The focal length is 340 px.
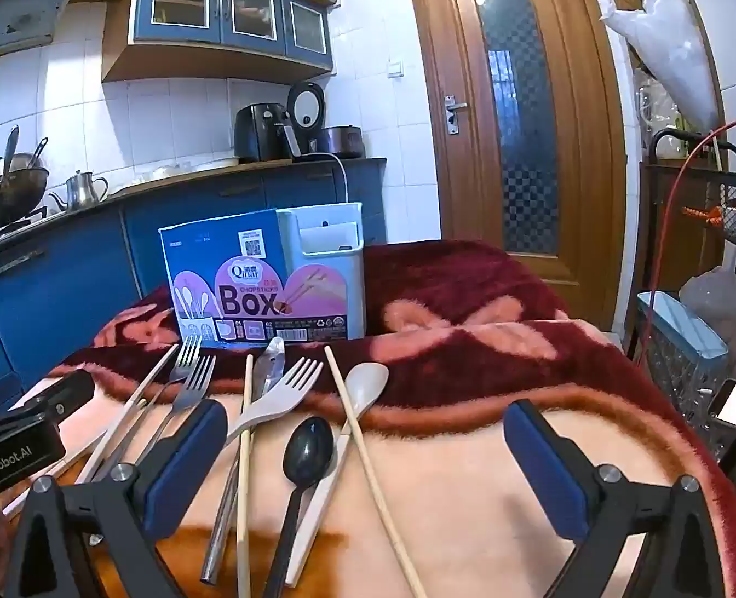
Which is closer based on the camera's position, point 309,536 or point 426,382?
point 309,536

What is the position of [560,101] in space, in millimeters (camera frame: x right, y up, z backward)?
(802, 827, -1050)

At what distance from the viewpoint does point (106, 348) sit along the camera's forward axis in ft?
1.005

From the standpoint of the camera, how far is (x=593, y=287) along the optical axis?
4.146 feet

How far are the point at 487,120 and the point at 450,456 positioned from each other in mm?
1455

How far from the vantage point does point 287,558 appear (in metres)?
0.098

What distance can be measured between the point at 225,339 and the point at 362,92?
1.601 meters

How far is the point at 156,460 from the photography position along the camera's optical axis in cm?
6.5

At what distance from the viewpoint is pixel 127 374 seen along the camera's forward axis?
24.6 centimetres

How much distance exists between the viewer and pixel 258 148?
116.5 centimetres

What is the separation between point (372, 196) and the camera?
155.0cm

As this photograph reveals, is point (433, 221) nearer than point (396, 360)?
No

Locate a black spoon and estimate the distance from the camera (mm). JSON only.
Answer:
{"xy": [309, 452], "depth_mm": 145}

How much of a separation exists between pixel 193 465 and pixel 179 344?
26.2cm

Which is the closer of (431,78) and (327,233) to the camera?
(327,233)

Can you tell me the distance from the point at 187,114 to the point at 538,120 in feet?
4.889

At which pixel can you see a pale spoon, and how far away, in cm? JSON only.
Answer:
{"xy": [366, 386], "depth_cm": 20.9}

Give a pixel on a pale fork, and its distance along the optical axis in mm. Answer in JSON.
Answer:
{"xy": [276, 397], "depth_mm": 193}

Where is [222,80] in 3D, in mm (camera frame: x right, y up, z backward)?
(-681, 1035, -1232)

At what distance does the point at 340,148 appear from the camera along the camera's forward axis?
140.9 cm
